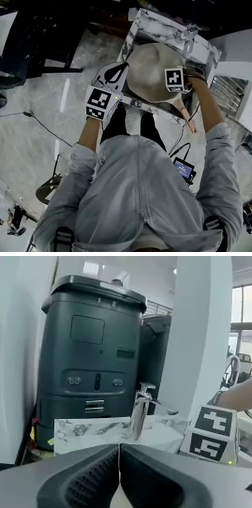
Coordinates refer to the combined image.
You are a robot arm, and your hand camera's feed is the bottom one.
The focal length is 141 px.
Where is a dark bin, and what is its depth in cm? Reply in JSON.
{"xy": [92, 358], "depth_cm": 70.2}
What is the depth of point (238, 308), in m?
4.23
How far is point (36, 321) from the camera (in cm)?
101.7
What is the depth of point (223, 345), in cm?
60.5
